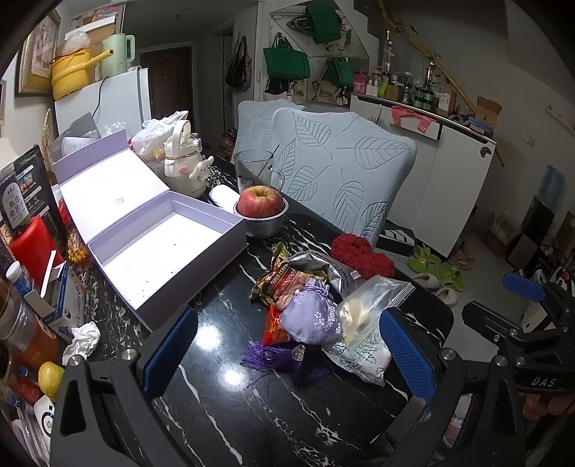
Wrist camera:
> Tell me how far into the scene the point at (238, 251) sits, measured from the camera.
approx. 36.8cm
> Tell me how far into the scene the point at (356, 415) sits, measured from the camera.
approx. 17.9cm
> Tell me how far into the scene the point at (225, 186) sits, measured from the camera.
approx. 49.9cm
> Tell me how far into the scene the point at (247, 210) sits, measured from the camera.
approx. 35.9cm
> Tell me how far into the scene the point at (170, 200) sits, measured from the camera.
approx. 44.0cm
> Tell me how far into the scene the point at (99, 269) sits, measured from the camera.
approx. 31.4cm
